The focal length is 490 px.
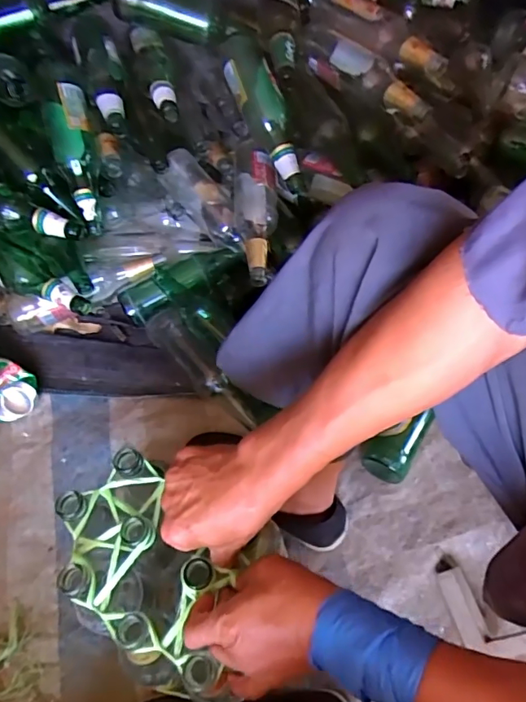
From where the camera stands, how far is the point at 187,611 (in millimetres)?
418

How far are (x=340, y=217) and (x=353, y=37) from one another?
1.837 feet

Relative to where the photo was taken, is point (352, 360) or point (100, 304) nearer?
point (352, 360)

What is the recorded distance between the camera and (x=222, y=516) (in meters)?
0.380

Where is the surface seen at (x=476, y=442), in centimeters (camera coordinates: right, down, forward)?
(16.6, 7.1, 38.0)

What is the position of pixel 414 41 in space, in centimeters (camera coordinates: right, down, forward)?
(21.7, -44.5, 70.4)

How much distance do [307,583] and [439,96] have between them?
2.589ft

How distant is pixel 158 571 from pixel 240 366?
23.6 centimetres

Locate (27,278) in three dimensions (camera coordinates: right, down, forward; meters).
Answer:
(-0.353, -0.108, 0.734)

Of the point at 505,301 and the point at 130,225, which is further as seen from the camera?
the point at 130,225

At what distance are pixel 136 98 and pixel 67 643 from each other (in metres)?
0.825

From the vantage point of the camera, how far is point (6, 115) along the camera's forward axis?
74.5 cm

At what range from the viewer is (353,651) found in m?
0.318

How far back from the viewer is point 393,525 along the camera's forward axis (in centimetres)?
69.0

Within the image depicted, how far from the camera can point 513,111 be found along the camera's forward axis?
0.721 m

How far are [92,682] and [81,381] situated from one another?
419mm

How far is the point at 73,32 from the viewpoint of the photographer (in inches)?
31.80

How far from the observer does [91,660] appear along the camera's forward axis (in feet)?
2.004

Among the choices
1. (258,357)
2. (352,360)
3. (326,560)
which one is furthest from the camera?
(326,560)

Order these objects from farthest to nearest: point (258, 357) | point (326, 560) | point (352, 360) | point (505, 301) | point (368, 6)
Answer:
point (368, 6)
point (326, 560)
point (258, 357)
point (352, 360)
point (505, 301)

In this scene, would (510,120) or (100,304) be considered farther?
(100,304)

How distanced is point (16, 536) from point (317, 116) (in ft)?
2.433

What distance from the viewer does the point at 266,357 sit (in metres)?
0.483
